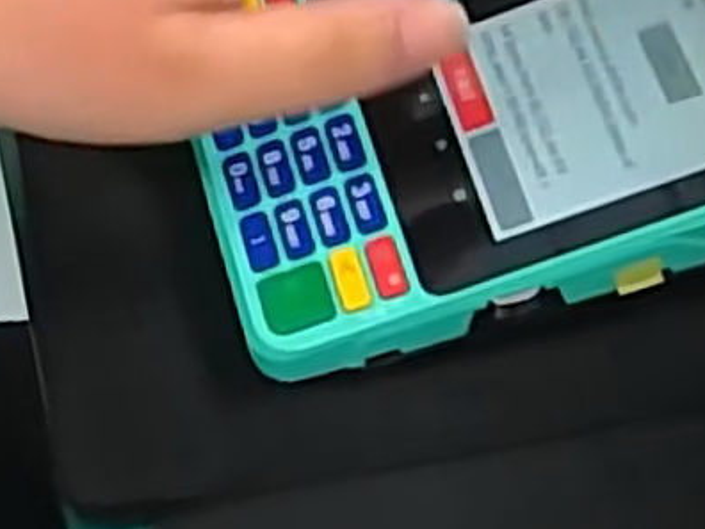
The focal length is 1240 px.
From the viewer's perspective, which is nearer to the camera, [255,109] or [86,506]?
[255,109]

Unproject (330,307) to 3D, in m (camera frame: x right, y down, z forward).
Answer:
(-0.005, 0.009, 0.268)

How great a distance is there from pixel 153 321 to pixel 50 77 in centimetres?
7.7

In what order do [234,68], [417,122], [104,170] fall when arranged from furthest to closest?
[417,122] > [104,170] > [234,68]

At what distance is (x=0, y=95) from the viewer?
0.783ft

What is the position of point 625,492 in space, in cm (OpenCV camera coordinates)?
(6.2, 5.2, 28.9)

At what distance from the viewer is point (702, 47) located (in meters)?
0.273

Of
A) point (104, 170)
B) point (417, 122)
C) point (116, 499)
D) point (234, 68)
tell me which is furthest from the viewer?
point (417, 122)

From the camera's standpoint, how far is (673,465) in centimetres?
29.1

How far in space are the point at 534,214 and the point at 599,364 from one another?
5.0 centimetres

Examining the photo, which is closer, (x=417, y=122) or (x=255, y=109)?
(x=255, y=109)

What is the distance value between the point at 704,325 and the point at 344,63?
0.126m

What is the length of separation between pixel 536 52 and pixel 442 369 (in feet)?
0.250

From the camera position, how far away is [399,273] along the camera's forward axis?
0.876ft

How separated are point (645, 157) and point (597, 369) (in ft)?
0.185

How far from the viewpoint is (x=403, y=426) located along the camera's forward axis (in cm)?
28.8

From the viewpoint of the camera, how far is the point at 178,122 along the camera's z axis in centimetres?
23.4

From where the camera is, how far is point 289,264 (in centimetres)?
27.3

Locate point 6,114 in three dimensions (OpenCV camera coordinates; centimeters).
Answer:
(-6.9, -3.0, 24.3)

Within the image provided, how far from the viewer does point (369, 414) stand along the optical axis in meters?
0.288

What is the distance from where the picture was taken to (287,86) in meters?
0.228
